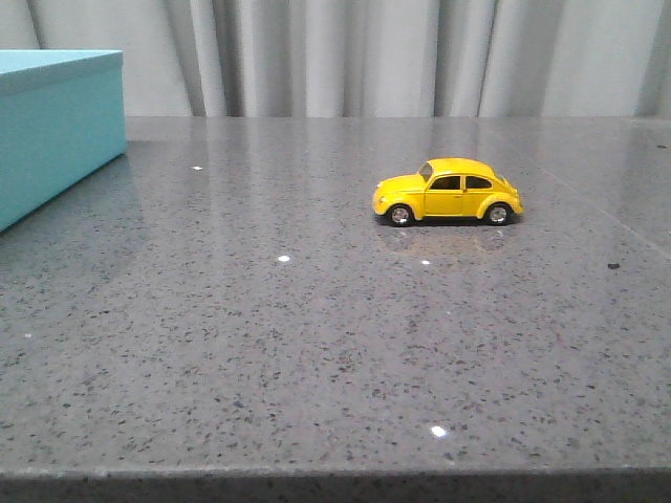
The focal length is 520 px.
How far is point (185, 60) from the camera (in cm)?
79.0
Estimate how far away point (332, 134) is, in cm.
76.2
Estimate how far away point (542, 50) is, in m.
0.763
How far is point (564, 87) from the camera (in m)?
0.787
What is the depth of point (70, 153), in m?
0.429
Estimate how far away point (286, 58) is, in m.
0.805
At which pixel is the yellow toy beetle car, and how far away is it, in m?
(453, 186), 0.354 m
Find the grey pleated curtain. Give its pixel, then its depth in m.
(184, 59), 0.789 m
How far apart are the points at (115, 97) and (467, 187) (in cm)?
36.3
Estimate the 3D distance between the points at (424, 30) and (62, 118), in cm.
49.0
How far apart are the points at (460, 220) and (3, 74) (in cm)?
49.1
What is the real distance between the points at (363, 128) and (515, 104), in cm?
23.0
